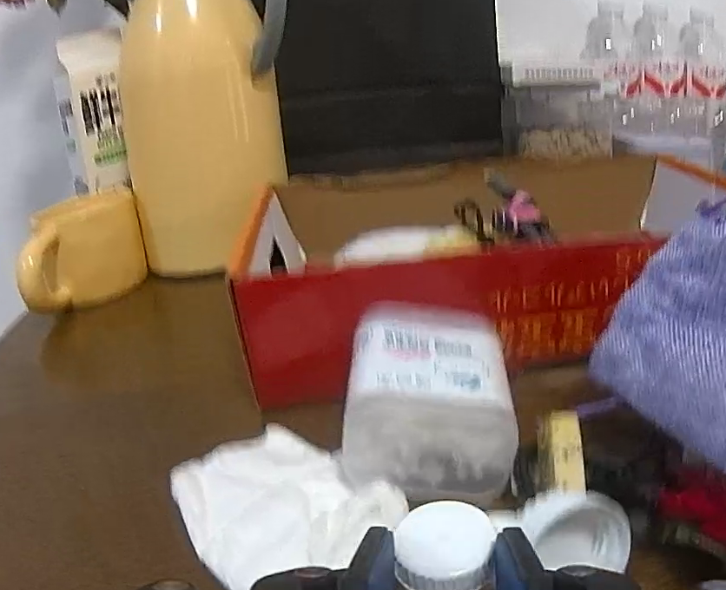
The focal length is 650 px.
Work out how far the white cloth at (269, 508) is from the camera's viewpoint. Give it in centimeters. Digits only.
22.7

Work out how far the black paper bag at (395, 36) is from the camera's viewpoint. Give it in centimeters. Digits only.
62.4

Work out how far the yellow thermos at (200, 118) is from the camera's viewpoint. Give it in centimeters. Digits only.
50.1

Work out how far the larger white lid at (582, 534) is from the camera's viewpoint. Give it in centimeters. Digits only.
18.0

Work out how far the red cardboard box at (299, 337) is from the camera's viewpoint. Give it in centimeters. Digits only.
29.8

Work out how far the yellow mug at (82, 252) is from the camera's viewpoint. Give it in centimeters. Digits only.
50.2

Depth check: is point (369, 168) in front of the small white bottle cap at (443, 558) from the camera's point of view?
no

